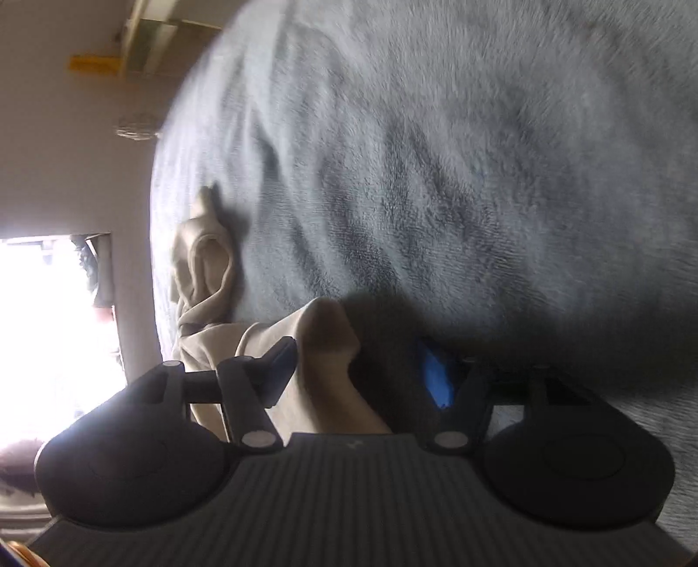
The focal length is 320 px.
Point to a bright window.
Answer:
(48, 332)

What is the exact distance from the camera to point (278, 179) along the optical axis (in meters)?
0.211

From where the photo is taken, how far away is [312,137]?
18.2 centimetres

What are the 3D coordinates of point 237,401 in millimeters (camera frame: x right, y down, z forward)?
(-27, 31, 69)

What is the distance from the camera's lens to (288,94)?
0.667 ft

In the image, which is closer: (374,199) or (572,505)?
(572,505)

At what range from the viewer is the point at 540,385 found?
7.1 centimetres

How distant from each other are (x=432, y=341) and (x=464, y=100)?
3.77 inches

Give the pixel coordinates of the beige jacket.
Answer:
(323,349)

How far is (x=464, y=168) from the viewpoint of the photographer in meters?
0.114

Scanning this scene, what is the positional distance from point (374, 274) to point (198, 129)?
0.355m

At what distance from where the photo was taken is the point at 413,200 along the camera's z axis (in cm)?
13.2

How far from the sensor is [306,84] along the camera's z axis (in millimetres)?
186

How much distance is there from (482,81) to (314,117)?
10.8 cm

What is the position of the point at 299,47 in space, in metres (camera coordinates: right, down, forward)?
(-0.038, -0.160, 0.193)

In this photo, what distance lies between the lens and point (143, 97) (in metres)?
1.162

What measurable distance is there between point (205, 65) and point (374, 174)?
0.425 meters

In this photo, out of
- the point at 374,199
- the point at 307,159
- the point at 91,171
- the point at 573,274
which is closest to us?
the point at 573,274

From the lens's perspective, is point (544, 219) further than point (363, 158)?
No
